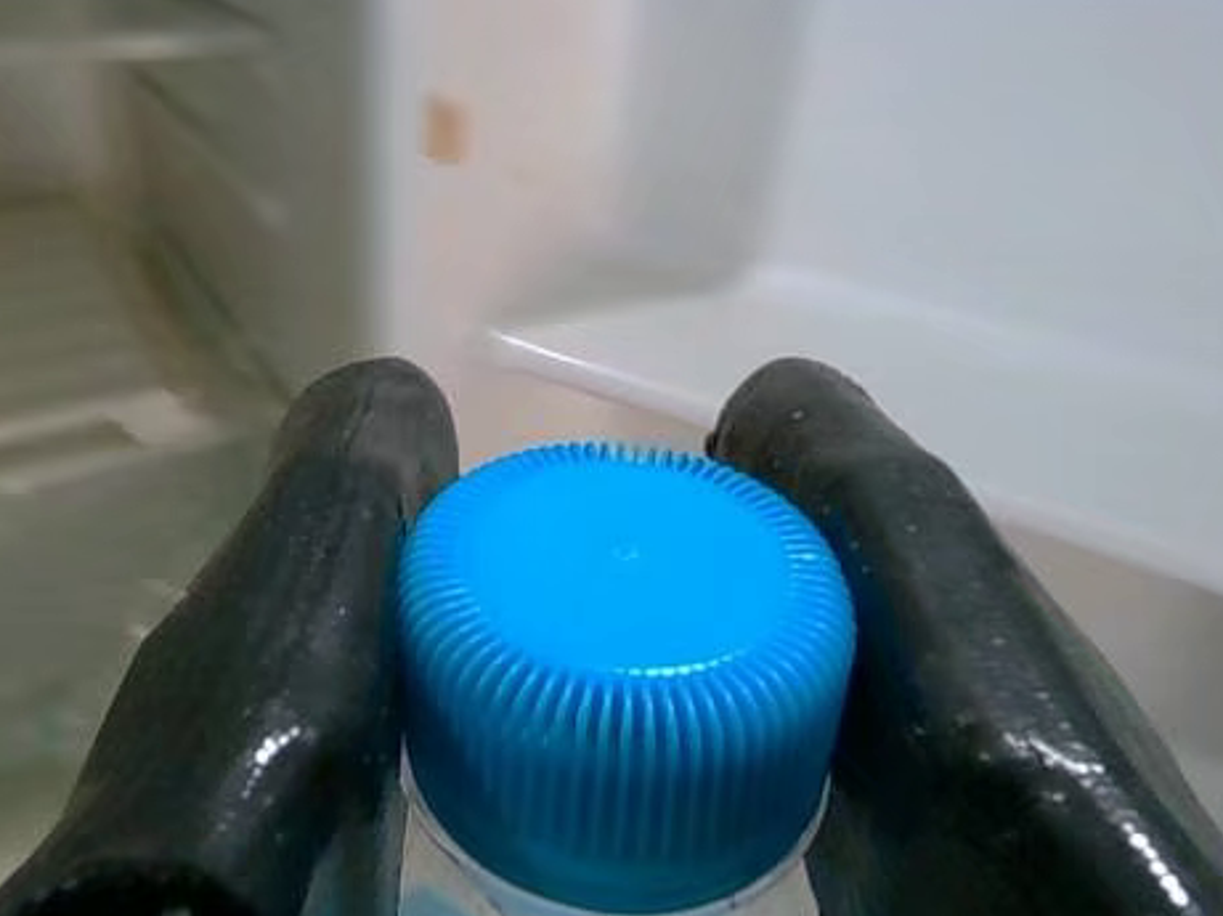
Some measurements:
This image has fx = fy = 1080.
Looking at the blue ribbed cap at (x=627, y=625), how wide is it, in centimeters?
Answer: Around 2.7 cm, I'd say.
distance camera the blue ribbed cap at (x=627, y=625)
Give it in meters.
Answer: 0.065 m.
